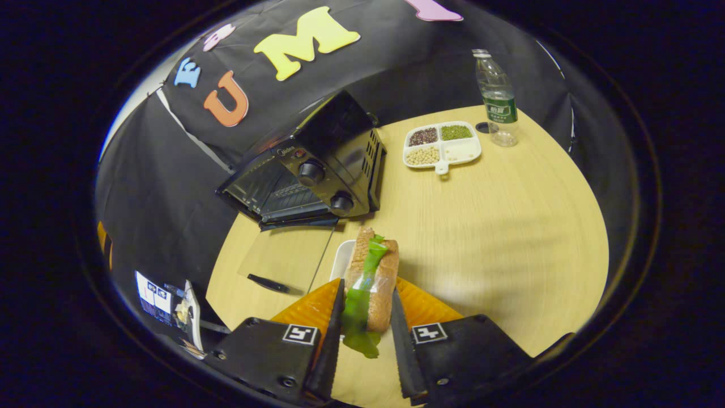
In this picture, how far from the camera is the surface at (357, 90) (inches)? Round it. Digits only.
18
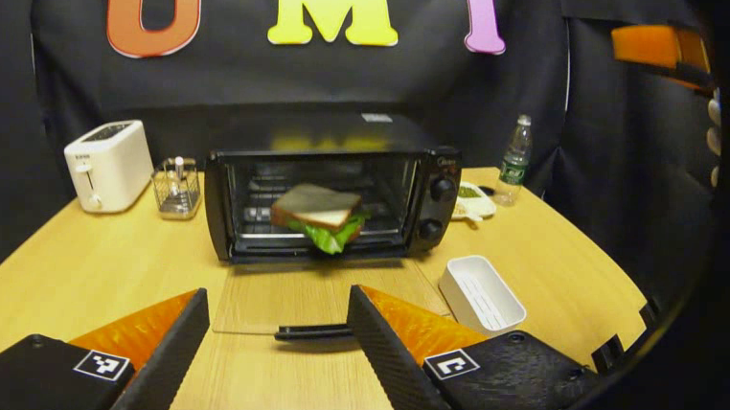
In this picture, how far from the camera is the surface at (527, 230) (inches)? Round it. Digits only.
23
